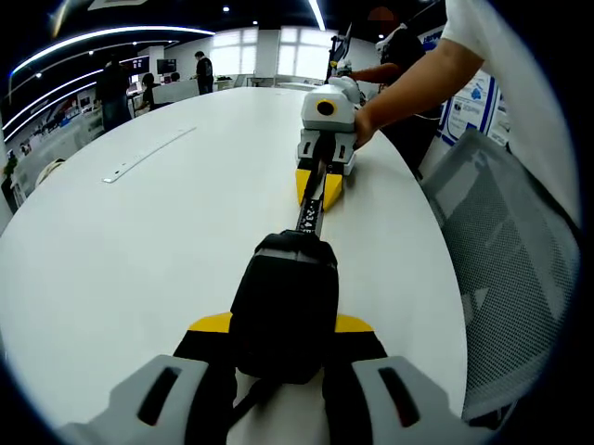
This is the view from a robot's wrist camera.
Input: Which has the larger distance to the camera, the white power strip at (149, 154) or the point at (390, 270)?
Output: The white power strip at (149, 154)
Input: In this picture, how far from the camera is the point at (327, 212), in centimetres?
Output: 23.8 centimetres
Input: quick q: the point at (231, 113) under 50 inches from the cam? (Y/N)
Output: Y
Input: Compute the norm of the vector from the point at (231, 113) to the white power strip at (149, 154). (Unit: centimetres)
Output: 36.8 centimetres
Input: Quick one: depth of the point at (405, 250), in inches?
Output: 8.1 inches
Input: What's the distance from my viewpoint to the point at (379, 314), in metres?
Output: 0.148 metres
